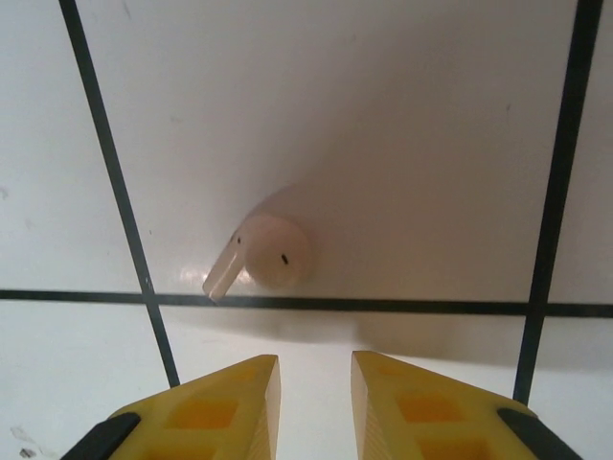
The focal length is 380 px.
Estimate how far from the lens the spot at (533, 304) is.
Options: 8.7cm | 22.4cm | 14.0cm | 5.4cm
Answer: 8.7cm
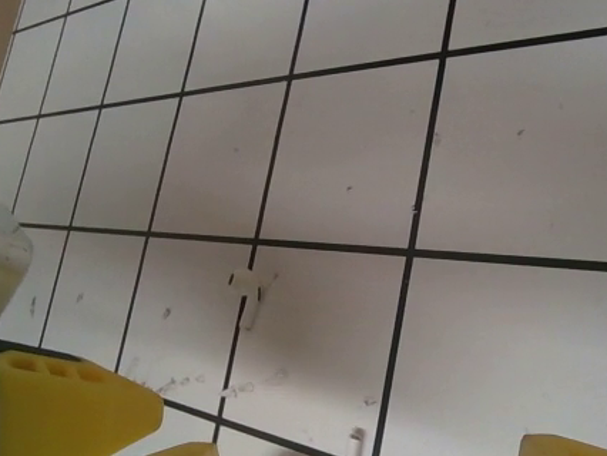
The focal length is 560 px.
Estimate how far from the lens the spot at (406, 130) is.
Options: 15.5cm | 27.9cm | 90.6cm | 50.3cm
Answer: 27.9cm
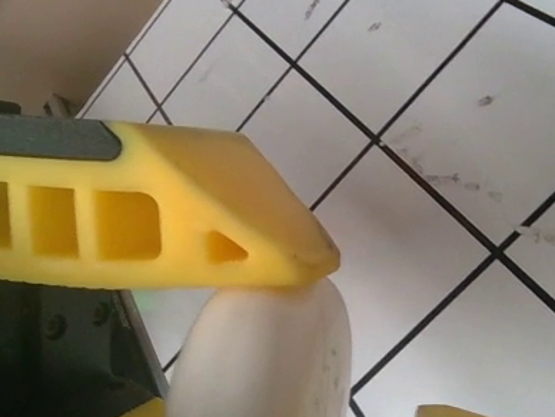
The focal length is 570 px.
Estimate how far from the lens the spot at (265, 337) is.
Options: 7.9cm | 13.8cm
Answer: 7.9cm
